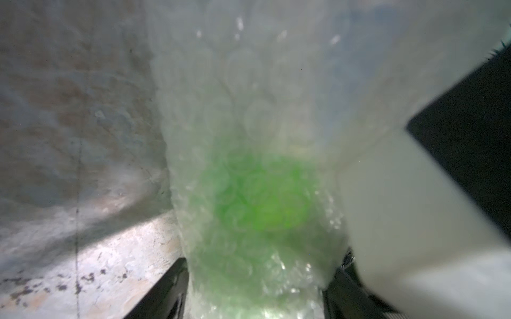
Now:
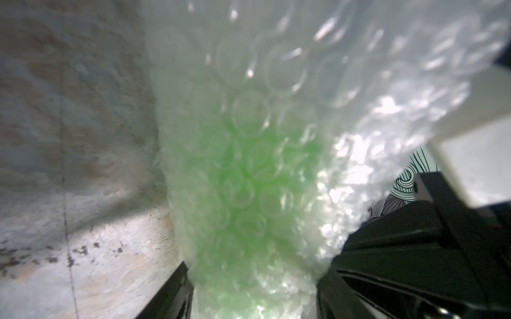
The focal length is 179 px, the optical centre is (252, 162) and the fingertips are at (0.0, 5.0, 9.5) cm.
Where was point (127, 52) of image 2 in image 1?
[139, 98]
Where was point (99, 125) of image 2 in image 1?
[112, 161]
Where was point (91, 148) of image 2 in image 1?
[104, 182]
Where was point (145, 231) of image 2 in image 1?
[149, 256]
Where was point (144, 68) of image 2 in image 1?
[154, 109]
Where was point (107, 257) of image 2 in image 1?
[112, 283]
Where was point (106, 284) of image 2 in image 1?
[110, 310]
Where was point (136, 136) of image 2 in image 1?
[144, 169]
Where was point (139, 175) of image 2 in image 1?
[146, 204]
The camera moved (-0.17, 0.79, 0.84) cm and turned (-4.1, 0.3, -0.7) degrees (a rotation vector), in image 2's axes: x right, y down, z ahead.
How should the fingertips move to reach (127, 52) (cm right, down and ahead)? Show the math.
In image 1: (139, 98)
Lens distortion: small
With the camera's turn undone = (139, 98) rotated by (4.1, -0.3, 0.7) degrees = (135, 81)
Shift in y = 81 - 52 = 29 px
Pixels from centre = 81 - 162 = -81 px
Depth = (focal length · move down - pixels from centre · move ahead) / shift = (179 · 0.79 - (-81) · 0.84) / 29 = (141.41 - (-68.04)) / 29 = 209.45 / 29 = 7.2 cm
Right of the camera ≈ -5.0 cm
Down from the camera ≈ -4.2 cm
From the fingertips = (right, down, depth) - fingertips = (-5.0, -4.2, 7.2) - (0.0, 5.0, 9.5) = (-5.0, -9.2, -2.3) cm
Between the fingers? no
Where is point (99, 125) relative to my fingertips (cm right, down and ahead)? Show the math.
In image 1: (112, 161)
Lens distortion: small
With the camera's turn undone = (112, 161) rotated by (4.1, -0.3, 0.7) degrees = (110, 146)
Shift in y = 146 - 125 = 21 px
Pixels from centre = 146 - 162 = -16 px
Depth = (focal length · move down - pixels from centre · move ahead) / shift = (179 · 0.79 - (-16) · 0.84) / 21 = (141.41 - (-13.44)) / 21 = 154.85 / 21 = 7.4 cm
Right of the camera = (x - centre x) · depth / focal length = (99 - 252) · 7.4 / 179 = -6.3 cm
Down from the camera = (y - centre y) · depth / focal length = (125 - 162) · 7.4 / 179 = -1.5 cm
From the fingertips = (right, down, depth) - fingertips = (-6.3, -1.5, 7.4) - (0.0, 5.0, 9.5) = (-6.3, -6.5, -2.1) cm
Between the fingers? no
